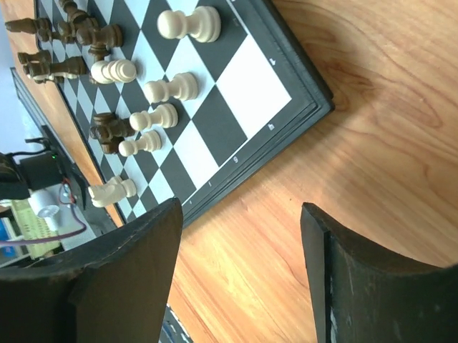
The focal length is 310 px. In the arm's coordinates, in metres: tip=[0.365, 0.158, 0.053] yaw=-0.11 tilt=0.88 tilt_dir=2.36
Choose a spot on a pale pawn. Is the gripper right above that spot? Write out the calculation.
Pale pawn: at (199, 24)
Where the gripper would land: (289, 182)
Offset right in the image ≈ -0.027 m
Offset up in the image ≈ 0.083 m
Image right, in the arm's axes = (cos(yaw), sin(yaw)) = (cos(-0.11), sin(-0.11)) = (0.994, -0.110)
Image up, in the arm's axes = (-sin(yaw), cos(yaw)) = (0.110, 0.994)
Move = offset right · image right + offset up · image up = -0.027 · (0.994, -0.110) + 0.083 · (0.110, 0.994) = (-0.018, 0.085) m
Target = tip + move = (0.365, 0.158) + (-0.018, 0.085) = (0.347, 0.243) m
Length of the move = √((-0.018)² + 0.085²) = 0.087 m
Lined up (within 0.02 m)? 0.087 ≥ 0.02, so no
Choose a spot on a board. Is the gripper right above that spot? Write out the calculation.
Board: at (262, 100)
Where the gripper would land: (289, 182)
Offset right in the image ≈ -0.001 m
Offset up in the image ≈ 0.049 m
Image right, in the arm's axes = (cos(yaw), sin(yaw)) = (cos(-0.11), sin(-0.11)) = (0.994, -0.110)
Image up, in the arm's axes = (-sin(yaw), cos(yaw)) = (0.110, 0.994)
Move = offset right · image right + offset up · image up = -0.001 · (0.994, -0.110) + 0.049 · (0.110, 0.994) = (0.004, 0.049) m
Target = tip + move = (0.365, 0.158) + (0.004, 0.049) = (0.369, 0.207) m
Length of the move = √(0.004² + 0.049²) = 0.049 m
Lined up (within 0.02 m)? 0.049 ≥ 0.02, so no
